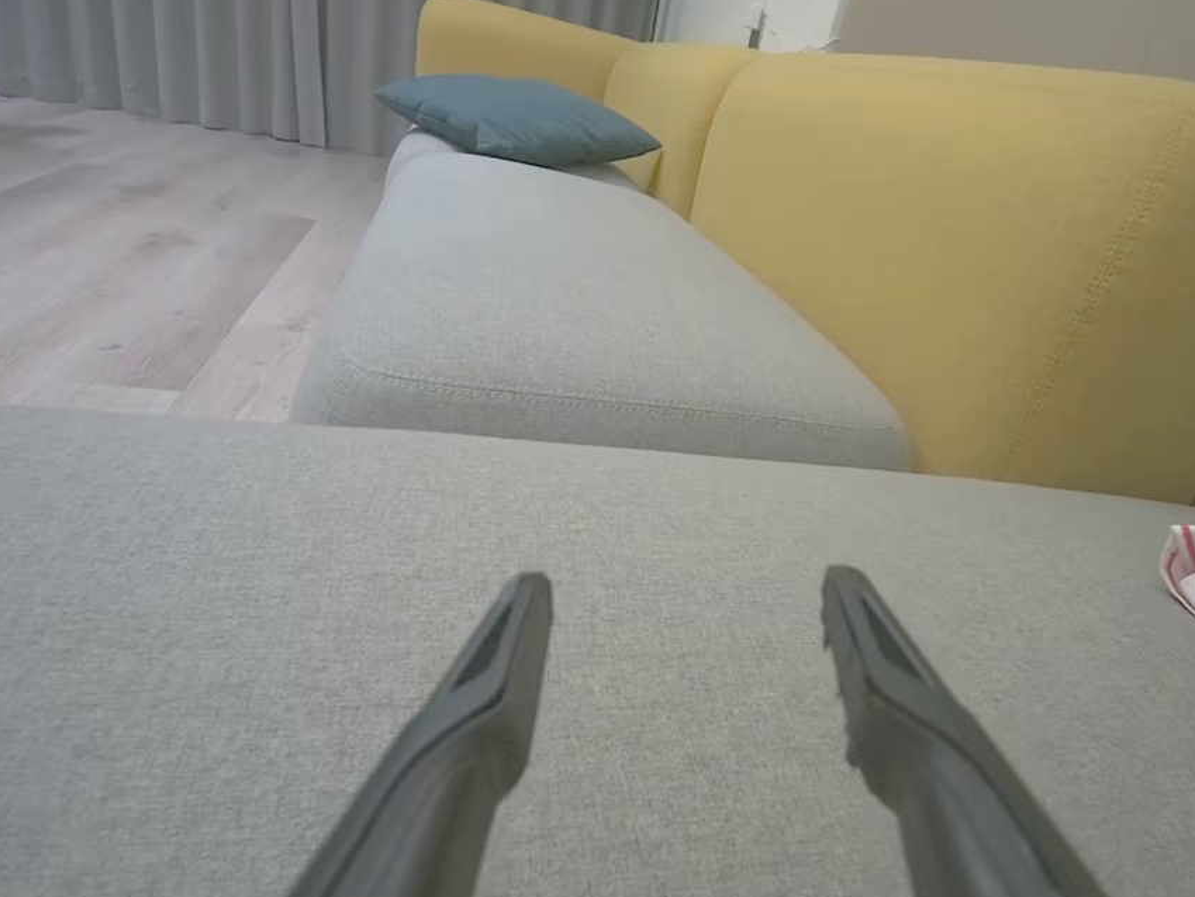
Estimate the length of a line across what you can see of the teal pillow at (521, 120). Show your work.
Real span ~ 64.1 cm
Opposite edges: (380, 100), (656, 140)
Span in pixels = sqrt((656 - 380)**2 + (140 - 100)**2) = 279 px
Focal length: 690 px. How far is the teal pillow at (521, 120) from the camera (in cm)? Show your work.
Distance from the camera = focal length * real span / span in pixels = 690 * 64.1 / 279 = 158.5 cm
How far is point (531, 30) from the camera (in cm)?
236.0
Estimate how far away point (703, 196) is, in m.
1.441
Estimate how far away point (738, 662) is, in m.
0.257
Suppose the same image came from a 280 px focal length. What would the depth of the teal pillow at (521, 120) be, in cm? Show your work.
Distance from the camera = focal length * real span / span in pixels = 280 * 64.1 / 279 = 64.3 cm
